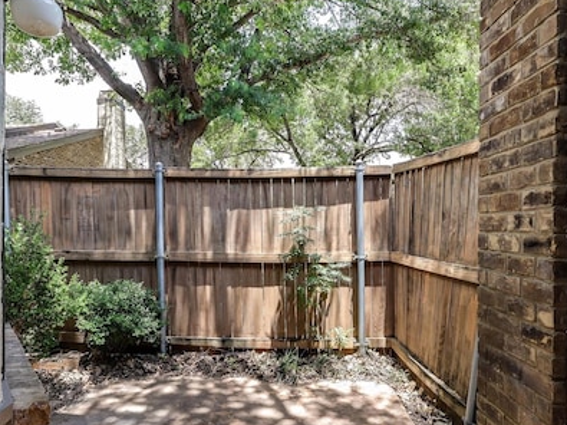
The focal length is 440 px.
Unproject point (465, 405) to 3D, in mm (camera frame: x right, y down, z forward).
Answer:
(1125, 1201, 2717)

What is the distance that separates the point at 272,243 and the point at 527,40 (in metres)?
2.94

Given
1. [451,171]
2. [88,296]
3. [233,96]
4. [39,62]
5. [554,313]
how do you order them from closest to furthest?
1. [554,313]
2. [451,171]
3. [88,296]
4. [233,96]
5. [39,62]

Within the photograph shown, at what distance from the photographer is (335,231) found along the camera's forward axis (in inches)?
168

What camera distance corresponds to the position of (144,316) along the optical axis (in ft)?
12.9

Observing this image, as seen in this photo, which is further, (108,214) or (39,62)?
(39,62)

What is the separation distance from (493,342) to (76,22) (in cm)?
849

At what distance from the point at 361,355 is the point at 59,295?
9.09 feet

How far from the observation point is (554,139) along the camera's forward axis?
5.00ft

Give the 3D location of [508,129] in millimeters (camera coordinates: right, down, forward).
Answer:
(880, -318, 1805)

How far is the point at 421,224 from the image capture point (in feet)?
11.7

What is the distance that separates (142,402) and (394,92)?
11347 mm

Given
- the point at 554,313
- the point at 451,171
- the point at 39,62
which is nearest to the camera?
the point at 554,313

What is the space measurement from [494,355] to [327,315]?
7.98 feet

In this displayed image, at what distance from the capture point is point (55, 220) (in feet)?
14.0

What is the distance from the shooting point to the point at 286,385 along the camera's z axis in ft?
12.0

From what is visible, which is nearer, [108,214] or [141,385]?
[141,385]

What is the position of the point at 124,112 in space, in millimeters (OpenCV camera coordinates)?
(-4997, -3085, 13752)

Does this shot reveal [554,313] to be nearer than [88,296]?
Yes

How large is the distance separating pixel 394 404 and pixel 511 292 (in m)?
1.92

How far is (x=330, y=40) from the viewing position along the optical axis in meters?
7.15

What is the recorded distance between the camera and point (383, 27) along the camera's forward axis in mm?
7195

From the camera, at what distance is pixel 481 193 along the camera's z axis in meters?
2.01
